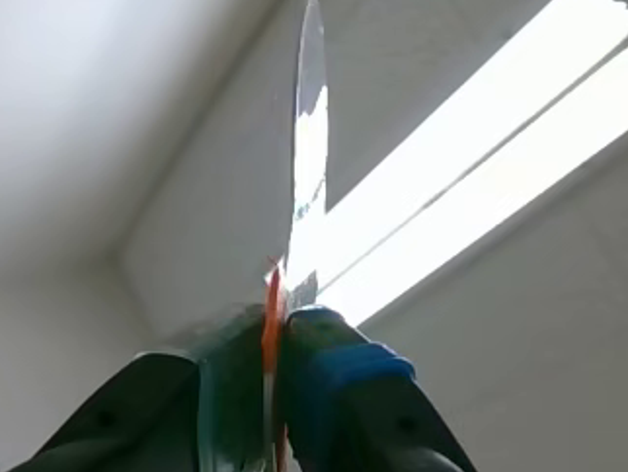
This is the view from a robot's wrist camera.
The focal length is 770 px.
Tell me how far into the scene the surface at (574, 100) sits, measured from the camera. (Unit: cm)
About 125.5cm from the camera.
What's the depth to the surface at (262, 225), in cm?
196.4cm, roughly.
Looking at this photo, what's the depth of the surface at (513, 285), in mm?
It's 1428mm away.
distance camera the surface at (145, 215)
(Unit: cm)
That's 237.7cm.
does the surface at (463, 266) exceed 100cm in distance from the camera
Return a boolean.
true
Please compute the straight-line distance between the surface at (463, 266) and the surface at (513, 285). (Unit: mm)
I get 120mm.
